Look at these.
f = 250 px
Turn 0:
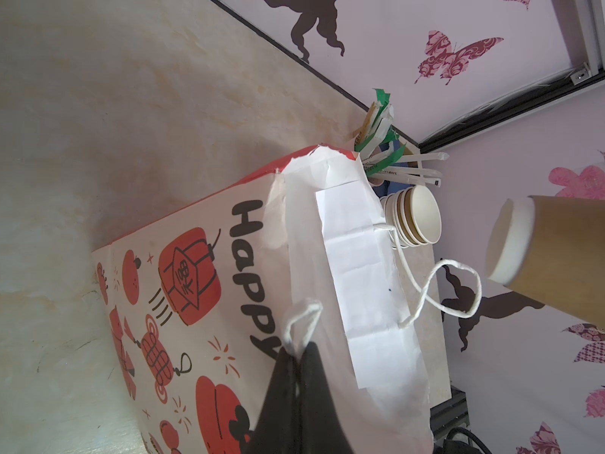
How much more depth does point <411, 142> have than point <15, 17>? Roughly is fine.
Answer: Depth difference is 668mm.
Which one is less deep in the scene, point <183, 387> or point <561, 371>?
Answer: Point <183, 387> is closer to the camera.
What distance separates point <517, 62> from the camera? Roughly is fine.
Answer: About 650mm from the camera.
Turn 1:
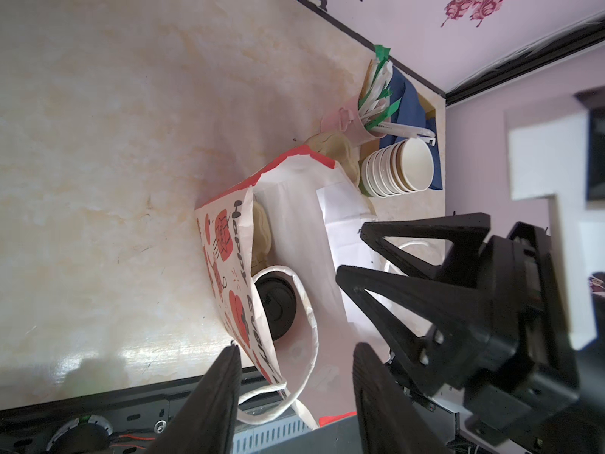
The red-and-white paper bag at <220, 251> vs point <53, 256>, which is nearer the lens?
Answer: It's the red-and-white paper bag at <220, 251>.
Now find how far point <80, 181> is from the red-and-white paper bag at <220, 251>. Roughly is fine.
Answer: About 239mm.
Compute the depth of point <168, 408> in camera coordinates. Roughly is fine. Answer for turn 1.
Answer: 382mm, roughly.
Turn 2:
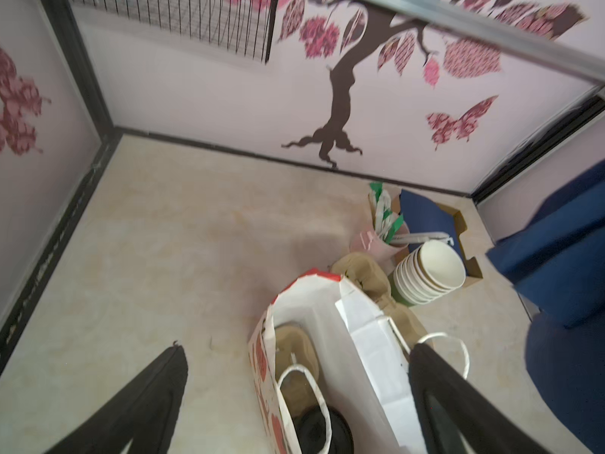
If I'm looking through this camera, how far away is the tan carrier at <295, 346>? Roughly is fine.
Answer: Looks like 479mm.
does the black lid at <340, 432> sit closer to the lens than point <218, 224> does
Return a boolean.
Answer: True
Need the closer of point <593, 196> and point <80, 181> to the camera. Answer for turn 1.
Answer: Should be point <593, 196>.
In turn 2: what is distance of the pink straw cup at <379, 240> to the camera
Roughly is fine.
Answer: Roughly 550mm.
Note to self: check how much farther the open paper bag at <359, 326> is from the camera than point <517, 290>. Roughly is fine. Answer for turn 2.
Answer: 174mm more distance.
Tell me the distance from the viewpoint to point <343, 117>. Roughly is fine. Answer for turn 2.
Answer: Its depth is about 687mm.
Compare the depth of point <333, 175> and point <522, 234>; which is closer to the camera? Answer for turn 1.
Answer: It looks like point <522, 234> is nearer.
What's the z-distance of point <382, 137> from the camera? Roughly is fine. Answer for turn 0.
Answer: Point <382, 137> sits about 358mm away.
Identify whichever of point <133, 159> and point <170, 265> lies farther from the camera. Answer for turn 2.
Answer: Point <133, 159>.
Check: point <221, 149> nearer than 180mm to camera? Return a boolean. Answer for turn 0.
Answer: False
